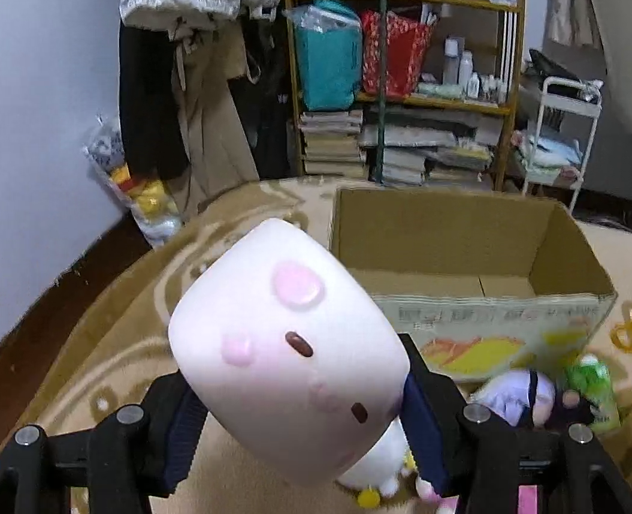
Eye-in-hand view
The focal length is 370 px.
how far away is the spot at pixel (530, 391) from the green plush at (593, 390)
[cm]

Approximately 9.8 cm.

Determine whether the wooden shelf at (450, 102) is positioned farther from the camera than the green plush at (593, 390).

Yes

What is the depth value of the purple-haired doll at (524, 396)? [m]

That's 0.229 m.

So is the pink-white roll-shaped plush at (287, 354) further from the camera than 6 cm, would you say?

Yes

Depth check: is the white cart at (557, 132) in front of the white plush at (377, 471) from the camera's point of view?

No

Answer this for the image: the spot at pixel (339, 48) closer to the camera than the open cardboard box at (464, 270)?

No

